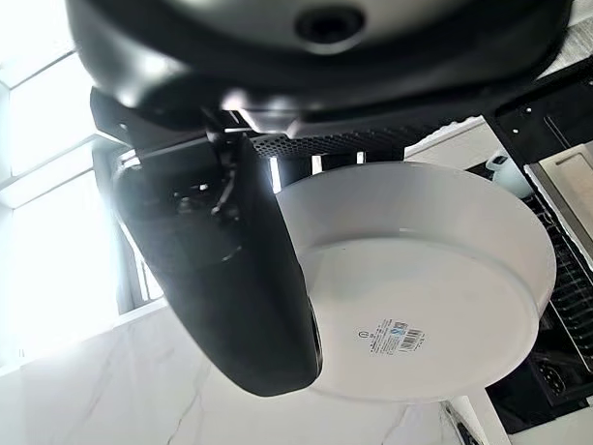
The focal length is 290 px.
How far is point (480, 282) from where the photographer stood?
0.135 m

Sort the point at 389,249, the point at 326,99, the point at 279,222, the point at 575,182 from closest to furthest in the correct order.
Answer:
the point at 326,99 < the point at 279,222 < the point at 389,249 < the point at 575,182

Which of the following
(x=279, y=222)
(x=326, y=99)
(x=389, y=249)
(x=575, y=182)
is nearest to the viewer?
(x=326, y=99)

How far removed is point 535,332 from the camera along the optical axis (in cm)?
14.6

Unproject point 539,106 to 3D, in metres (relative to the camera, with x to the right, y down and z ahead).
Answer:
(0.346, -0.164, 0.417)

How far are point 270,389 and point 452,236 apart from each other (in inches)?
3.96

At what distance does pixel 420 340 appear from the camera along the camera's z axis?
0.160m

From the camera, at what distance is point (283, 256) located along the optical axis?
2.96 inches

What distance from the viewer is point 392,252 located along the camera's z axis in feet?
0.428

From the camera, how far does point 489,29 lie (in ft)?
0.142

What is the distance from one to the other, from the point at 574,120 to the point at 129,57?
0.556m

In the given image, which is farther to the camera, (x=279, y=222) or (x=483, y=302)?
(x=483, y=302)

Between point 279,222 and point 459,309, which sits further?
point 459,309

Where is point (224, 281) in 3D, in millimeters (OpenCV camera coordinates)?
(-16, 14, 66)

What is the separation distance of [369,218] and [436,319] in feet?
0.230

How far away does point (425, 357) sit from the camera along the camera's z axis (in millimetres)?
168

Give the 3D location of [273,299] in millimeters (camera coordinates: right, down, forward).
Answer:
(-6, 20, 73)

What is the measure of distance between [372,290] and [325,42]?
0.398 ft

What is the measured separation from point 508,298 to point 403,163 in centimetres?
8.3

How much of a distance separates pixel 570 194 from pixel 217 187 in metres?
0.476

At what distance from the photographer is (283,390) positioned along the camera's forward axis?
0.093 m

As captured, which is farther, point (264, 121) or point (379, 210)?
point (379, 210)

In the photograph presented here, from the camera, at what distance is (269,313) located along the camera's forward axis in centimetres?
7.4
